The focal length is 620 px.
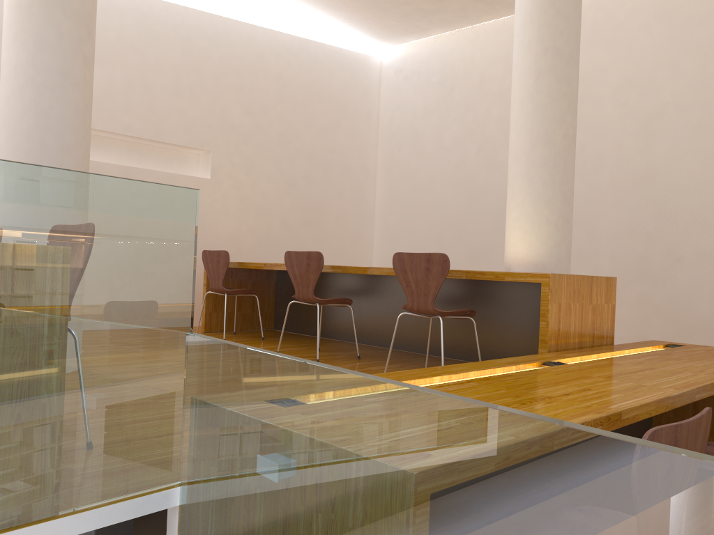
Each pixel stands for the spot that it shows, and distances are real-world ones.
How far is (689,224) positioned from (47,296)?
486 centimetres

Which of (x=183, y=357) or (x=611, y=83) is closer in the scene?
(x=183, y=357)

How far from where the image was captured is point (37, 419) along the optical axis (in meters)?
1.33

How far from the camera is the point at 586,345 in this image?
10.7 ft

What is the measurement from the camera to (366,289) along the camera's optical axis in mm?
4875

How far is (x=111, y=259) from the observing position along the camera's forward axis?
1446 mm

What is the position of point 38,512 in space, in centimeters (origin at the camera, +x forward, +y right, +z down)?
(134, -69, 53)

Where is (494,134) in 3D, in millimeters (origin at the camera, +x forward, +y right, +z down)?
(6207, 1375, -1333)

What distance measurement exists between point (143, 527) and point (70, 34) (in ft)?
7.72

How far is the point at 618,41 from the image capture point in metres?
5.34

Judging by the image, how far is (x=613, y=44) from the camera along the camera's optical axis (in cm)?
537

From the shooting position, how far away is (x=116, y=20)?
202 inches

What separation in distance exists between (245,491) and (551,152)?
3.21m

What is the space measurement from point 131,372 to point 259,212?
479 cm

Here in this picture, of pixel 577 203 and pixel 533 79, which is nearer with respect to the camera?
pixel 533 79

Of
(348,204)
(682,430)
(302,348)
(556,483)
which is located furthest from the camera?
(348,204)

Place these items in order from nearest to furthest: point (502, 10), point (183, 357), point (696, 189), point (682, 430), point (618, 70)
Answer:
point (682, 430)
point (183, 357)
point (696, 189)
point (618, 70)
point (502, 10)

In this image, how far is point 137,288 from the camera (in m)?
1.50

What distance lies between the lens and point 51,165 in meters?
3.03

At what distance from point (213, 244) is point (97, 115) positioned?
151cm

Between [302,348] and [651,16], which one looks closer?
[302,348]

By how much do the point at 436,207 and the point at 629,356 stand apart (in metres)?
3.93

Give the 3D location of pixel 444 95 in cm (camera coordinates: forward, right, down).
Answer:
(667, 94, -186)
